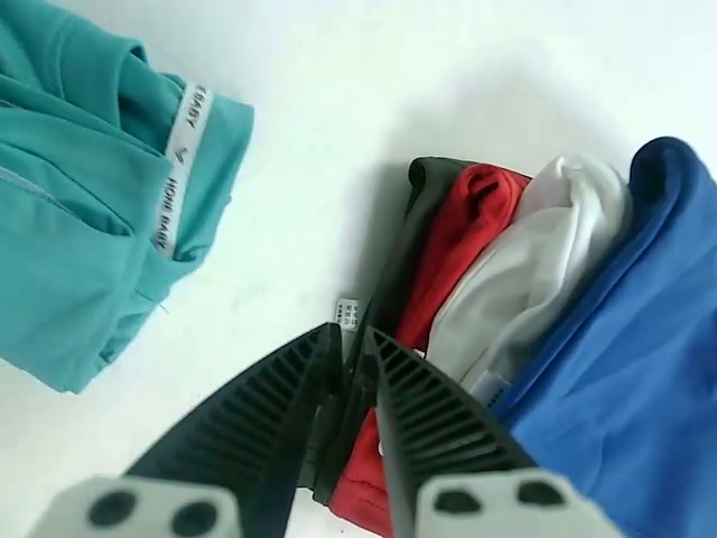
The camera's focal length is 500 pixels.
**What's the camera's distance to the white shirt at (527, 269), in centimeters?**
About 17.5 centimeters.

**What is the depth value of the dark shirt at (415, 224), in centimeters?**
About 20.2 centimeters from the camera.

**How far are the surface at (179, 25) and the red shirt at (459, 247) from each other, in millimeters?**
Just about 138 millimeters.

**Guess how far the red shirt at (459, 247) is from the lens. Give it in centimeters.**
18.5 centimeters or so.

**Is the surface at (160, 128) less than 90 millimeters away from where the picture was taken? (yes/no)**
no

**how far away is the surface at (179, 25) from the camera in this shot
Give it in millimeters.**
About 198 millimeters from the camera.

